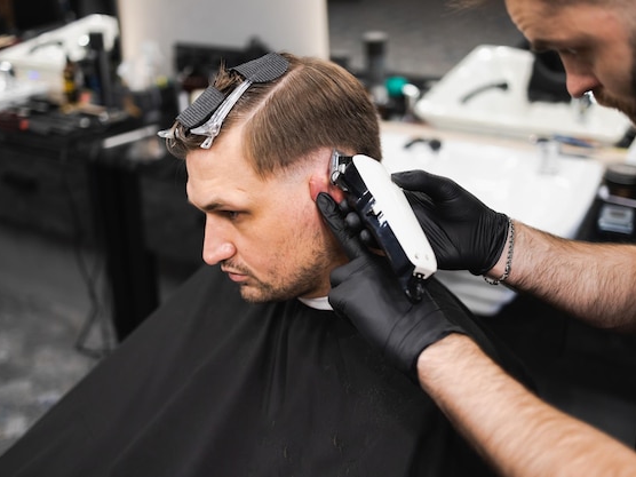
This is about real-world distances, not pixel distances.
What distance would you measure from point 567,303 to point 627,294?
0.11m

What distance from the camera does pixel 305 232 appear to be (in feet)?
4.56

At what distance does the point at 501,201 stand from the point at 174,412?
1.05 metres

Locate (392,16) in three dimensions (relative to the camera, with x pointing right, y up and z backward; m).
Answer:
(0.27, 0.81, -2.57)

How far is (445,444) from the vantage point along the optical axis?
4.24 feet

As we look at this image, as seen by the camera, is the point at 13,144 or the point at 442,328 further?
the point at 13,144

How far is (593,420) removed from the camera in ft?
8.04

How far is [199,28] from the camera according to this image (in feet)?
10.1

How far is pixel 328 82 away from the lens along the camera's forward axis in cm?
138

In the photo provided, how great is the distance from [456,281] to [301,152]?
700 millimetres

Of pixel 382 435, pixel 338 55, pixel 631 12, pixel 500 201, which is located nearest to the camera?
pixel 631 12

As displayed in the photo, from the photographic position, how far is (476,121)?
2422 millimetres

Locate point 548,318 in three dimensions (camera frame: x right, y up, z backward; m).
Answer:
(0.73, -0.26, -2.25)

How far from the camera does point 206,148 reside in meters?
1.35

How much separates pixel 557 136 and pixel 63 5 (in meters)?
2.35

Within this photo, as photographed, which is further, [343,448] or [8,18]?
[8,18]

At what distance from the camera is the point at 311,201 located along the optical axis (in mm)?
1363

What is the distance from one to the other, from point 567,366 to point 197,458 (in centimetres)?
157

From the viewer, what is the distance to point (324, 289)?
4.91 ft

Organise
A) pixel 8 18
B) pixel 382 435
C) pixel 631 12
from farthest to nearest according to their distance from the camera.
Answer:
pixel 8 18
pixel 382 435
pixel 631 12

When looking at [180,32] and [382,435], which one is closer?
[382,435]

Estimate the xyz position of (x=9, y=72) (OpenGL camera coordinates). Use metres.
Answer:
(-1.42, 0.76, -3.27)

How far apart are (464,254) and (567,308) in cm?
24
